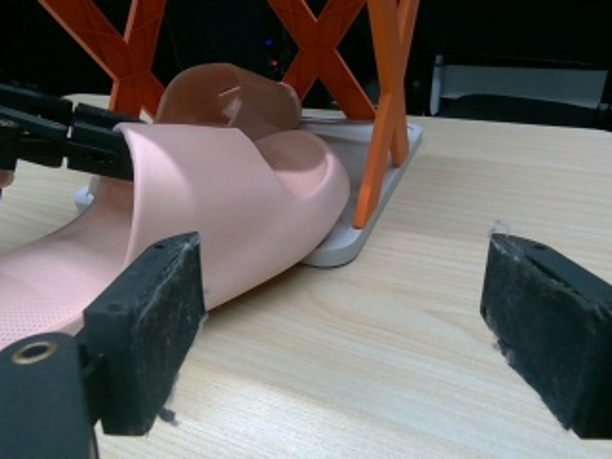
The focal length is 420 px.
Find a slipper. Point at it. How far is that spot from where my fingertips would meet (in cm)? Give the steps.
Where the fingertips would meet: at (338, 253), depth ≈ 11.2 cm
Slipper: at (217, 94), depth ≈ 41.6 cm
Forward = object depth - fingertip depth = 41.6 - 11.2 = 30.4 cm
Right of the fingertips ≈ -9.7 cm
Down from the fingertips ≈ -14.1 cm
Total distance = √(forward² + right² + down²) = √(30.4² + (-9.7)² + (-14.1)²) = 34.9 cm
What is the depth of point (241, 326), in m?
0.22
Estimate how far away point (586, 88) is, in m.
1.60
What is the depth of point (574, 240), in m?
0.27
